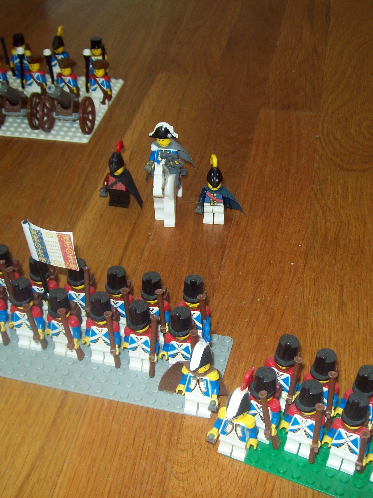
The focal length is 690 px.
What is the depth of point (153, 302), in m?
0.402
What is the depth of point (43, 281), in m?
0.412
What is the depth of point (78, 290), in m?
0.408
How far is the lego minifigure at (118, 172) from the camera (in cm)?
52.0
